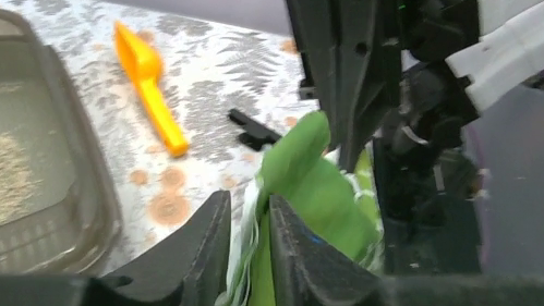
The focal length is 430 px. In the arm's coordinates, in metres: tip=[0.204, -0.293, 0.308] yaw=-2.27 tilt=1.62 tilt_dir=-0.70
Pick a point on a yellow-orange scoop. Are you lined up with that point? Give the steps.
Yellow-orange scoop: at (142, 62)
Spot straight below the gripper: (248, 205)
Offset right in the image ≈ -0.115 m
Offset up in the image ≈ 0.367 m
Image right, in the arm's axes = (cos(yaw), sin(yaw)) = (cos(-2.27), sin(-2.27)) = (-0.644, -0.765)
Image up, in the arm's axes = (-sin(yaw), cos(yaw)) = (0.765, -0.644)
Move = offset right × image right + offset up × image up = -0.115 × (-0.644, -0.765) + 0.367 × (0.765, -0.644) = (0.355, -0.148) m
Target = tip + move = (0.204, -0.293) + (0.355, -0.148) = (0.559, -0.441) m
Length of the move = √(0.355² + (-0.148)²) = 0.385 m
Lined up (within 0.02 m)? 0.385 ≥ 0.02, so no
